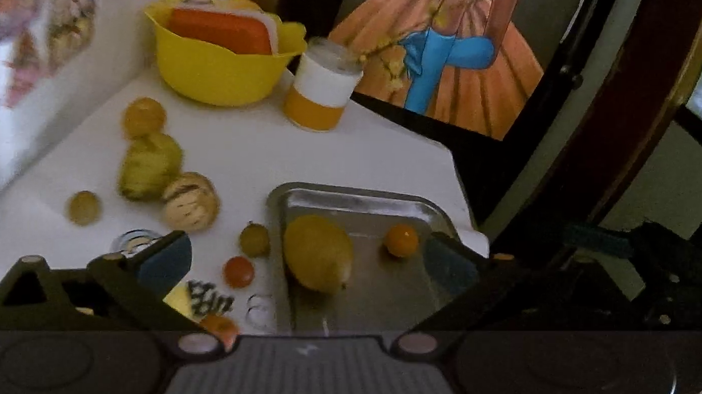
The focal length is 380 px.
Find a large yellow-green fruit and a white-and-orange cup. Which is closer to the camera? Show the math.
Large yellow-green fruit: at (317, 253), depth ≈ 27.8 cm
White-and-orange cup: at (321, 92), depth ≈ 46.9 cm
Compare the depths: 27.8 < 46.9
Closer: large yellow-green fruit
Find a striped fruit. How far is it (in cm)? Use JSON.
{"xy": [190, 200], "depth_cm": 27.8}
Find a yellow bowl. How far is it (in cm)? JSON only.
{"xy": [213, 76], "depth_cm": 41.3}
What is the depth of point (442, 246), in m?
0.123
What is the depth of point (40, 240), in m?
0.229
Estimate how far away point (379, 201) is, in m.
0.400
